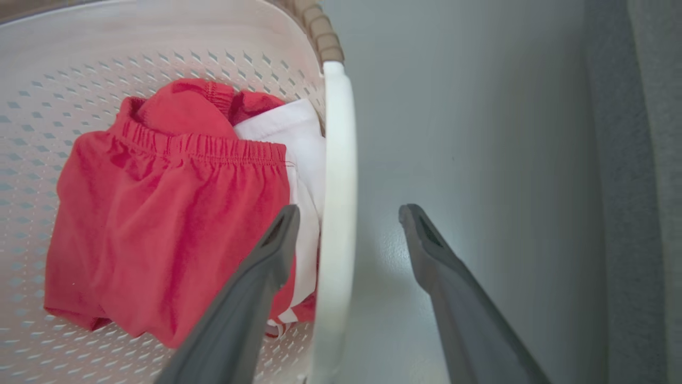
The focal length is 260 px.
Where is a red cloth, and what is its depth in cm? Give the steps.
Pixel: (173, 191)
Edge pixels: (141, 333), (198, 79)
Apparent span = √((198 - 141)² + (333 - 79)²) = 260 px
Physical span ≈ 16.9 cm
Depth = focal length · physical span / apparent span = 260 · 16.9 / 260 = 16.9 cm
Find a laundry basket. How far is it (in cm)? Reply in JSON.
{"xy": [93, 54], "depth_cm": 17.2}
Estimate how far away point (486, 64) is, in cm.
23.6
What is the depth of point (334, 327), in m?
0.08
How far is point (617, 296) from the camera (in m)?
0.14
